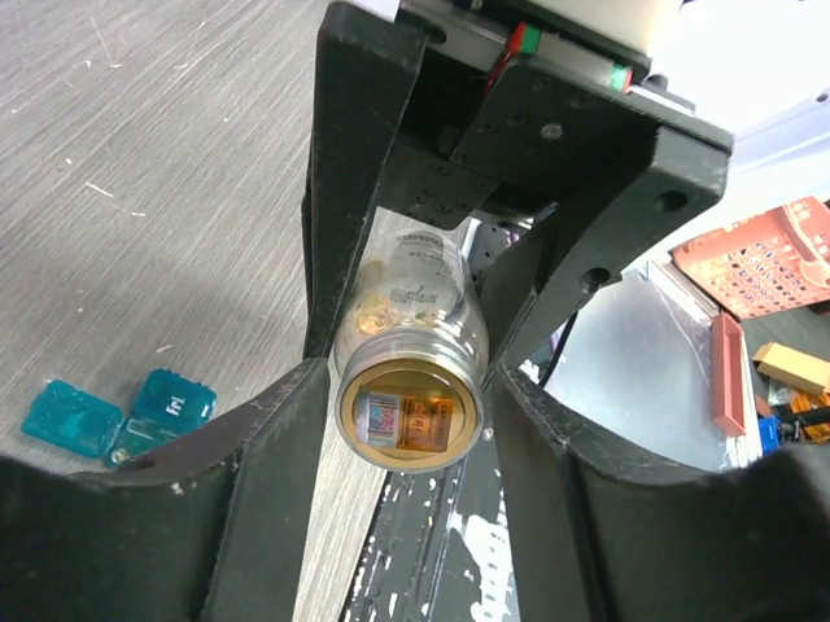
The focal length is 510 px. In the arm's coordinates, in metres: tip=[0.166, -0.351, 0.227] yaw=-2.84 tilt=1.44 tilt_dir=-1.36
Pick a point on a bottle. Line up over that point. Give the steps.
Bottle: pixel (410, 342)
Going straight down, the gripper lands at: (407, 370)
Gap right in the image: about -0.009 m
Gap up in the image: about 0.000 m
Image right, in the arm's axes = (cos(yaw), sin(yaw)) = (cos(-2.84), sin(-2.84)) = (-0.955, -0.297)
Image up, in the arm's axes = (-sin(yaw), cos(yaw)) = (0.297, -0.955)
Move = gap right * image right + gap up * image up = -0.009 * (-0.955, -0.297) + 0.000 * (0.297, -0.955) = (0.009, 0.003) m
New position = tip + move = (0.166, -0.351) + (0.009, 0.003) = (0.175, -0.348) m
Length of the move = sqrt(0.009^2 + 0.003^2) = 0.009 m
Lined up to begin with (within 0.02 m)? 0.009 < 0.02, so yes
